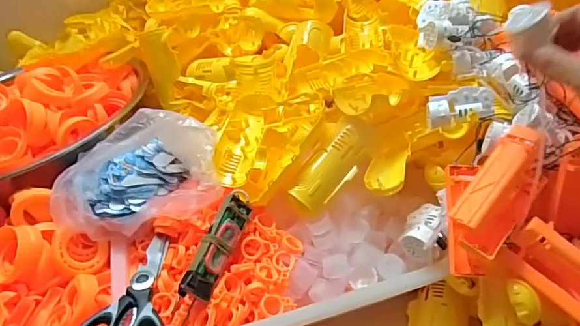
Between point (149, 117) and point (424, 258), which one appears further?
point (149, 117)

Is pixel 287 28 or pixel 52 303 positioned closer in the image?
pixel 52 303

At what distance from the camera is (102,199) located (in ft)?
1.636

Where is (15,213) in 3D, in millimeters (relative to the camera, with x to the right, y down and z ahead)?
(-310, 57, 490)

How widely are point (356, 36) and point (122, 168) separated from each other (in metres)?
0.381

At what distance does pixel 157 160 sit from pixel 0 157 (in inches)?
8.61

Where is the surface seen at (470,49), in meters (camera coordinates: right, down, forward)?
(0.215, -0.135, 0.515)

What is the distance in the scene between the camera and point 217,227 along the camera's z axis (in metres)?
0.440

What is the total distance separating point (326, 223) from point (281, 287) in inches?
3.38

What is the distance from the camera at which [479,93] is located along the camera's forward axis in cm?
46.7

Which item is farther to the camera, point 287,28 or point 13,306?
point 287,28

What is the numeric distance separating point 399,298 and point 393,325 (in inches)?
1.30

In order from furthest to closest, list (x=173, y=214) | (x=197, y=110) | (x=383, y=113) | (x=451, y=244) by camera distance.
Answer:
(x=197, y=110), (x=383, y=113), (x=173, y=214), (x=451, y=244)

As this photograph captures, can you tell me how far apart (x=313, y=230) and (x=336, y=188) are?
0.053m

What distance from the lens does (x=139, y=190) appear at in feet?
1.639

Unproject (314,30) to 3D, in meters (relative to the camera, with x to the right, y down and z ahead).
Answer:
(0.036, -0.196, 0.640)

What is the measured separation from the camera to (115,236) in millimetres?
500

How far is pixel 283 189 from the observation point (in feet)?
1.615

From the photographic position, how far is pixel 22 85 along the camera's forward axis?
0.596m

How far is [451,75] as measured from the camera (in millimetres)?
513

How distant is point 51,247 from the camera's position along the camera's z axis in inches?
18.54

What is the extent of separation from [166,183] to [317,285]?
21.3 cm

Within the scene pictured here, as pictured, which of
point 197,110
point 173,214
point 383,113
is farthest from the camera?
point 197,110
